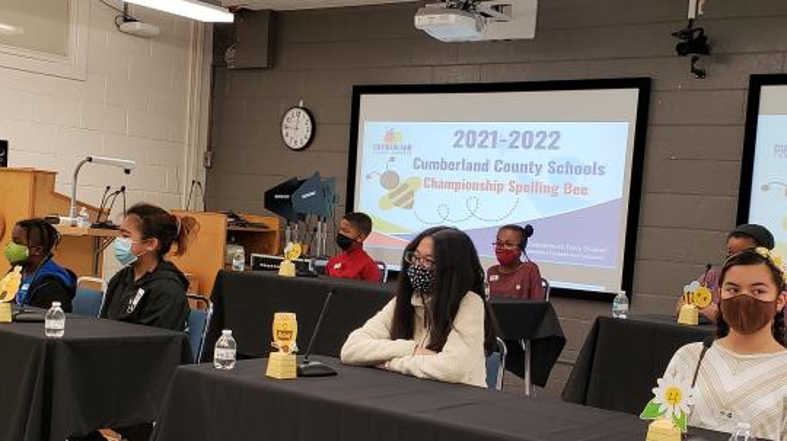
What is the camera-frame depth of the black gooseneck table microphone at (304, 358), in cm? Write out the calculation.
Opposite edges: (327, 291), (330, 376)
True size across the line of sight ≈ 23.7 cm
Apparent size = √((330 − 327)² + (376 − 291)²) = 85 px
Focal length ≈ 1030 px
Depth = focal length × true size / apparent size = 1030 × 23.7 / 85 = 287.2 cm
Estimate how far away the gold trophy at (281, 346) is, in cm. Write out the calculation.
Opposite edges: (281, 312), (281, 379)
True size across the line of sight ≈ 18.6 cm
Apparent size = 379 − 312 = 67 px
Depth = focal length × true size / apparent size = 1030 × 18.6 / 67 = 285.9 cm
